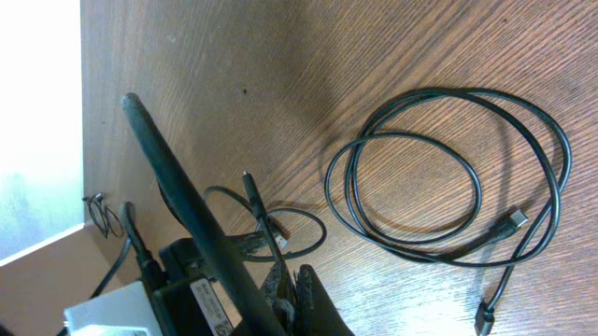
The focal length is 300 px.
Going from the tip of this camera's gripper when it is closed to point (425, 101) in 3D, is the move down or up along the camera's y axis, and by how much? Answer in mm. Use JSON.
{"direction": "up", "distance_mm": 76}

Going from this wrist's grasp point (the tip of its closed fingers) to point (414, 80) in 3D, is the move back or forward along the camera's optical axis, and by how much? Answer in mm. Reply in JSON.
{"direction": "forward", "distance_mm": 97}

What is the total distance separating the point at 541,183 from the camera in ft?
0.56

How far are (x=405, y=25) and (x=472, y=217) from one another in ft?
0.42

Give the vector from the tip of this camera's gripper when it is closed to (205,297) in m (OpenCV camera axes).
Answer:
(-0.041, 0.024, 0.041)

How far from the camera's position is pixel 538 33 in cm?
14.8

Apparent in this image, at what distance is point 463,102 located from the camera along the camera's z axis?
179mm

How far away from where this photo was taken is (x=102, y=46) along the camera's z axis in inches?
17.22

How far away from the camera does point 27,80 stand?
478mm

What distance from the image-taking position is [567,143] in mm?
155

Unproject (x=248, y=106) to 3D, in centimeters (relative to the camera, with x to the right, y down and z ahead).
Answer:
(-4.7, -5.9, 29.5)

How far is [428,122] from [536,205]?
7.8cm

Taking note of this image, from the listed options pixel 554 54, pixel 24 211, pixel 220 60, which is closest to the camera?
pixel 554 54

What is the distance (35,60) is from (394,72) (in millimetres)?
541

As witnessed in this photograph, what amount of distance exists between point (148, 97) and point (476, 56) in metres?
0.39

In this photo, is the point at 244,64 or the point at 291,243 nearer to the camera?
the point at 244,64

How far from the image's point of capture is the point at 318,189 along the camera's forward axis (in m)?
0.28

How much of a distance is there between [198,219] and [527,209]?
197 millimetres

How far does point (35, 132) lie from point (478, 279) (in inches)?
28.76

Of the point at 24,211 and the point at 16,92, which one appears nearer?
the point at 16,92

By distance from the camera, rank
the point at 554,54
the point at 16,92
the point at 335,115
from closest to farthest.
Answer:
1. the point at 554,54
2. the point at 335,115
3. the point at 16,92

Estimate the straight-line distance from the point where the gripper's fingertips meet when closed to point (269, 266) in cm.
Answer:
30.4

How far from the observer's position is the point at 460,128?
186mm

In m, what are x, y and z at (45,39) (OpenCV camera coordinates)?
(-0.371, -0.189, 0.445)

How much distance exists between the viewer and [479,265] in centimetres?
19.6

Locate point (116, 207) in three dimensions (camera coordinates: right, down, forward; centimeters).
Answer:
(-40.7, 9.2, 68.1)
